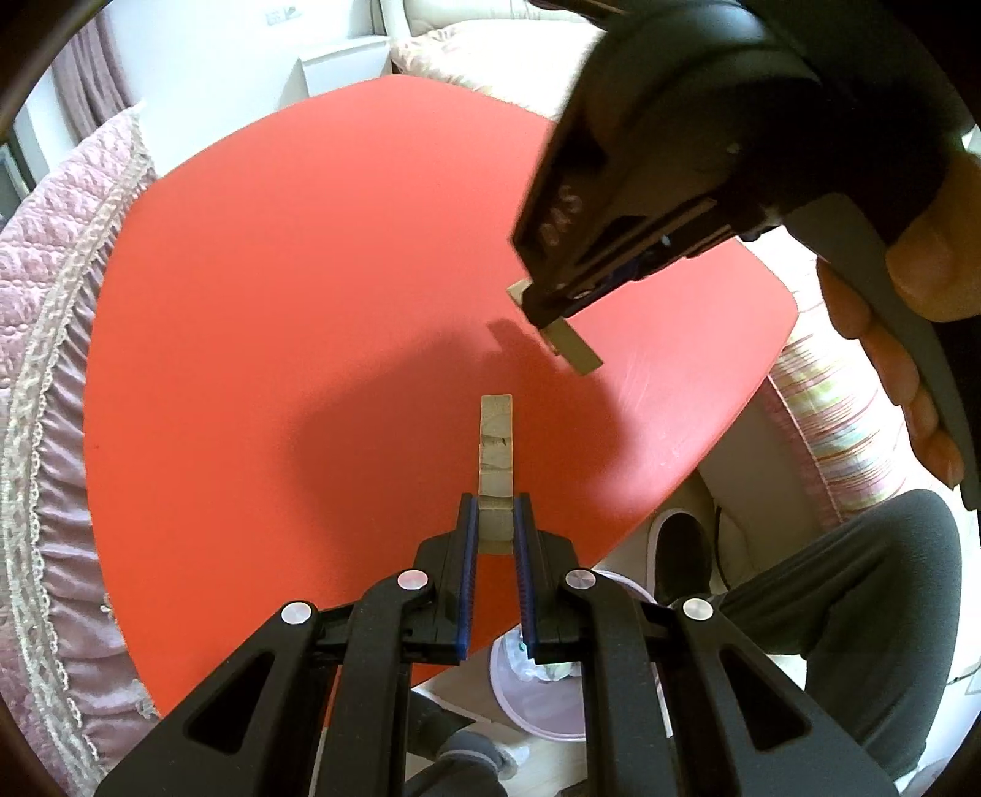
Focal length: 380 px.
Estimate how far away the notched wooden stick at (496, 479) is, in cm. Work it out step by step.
True size ≈ 5.9 cm
Endpoints: (496, 395), (496, 555)
Size in pixels = 555 − 395 = 160 px
Distance = focal length × true size / size in pixels = 380 × 5.9 / 160 = 14.0 cm
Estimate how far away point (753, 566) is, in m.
0.464
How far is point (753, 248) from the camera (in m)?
0.339
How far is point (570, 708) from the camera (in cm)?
39.1
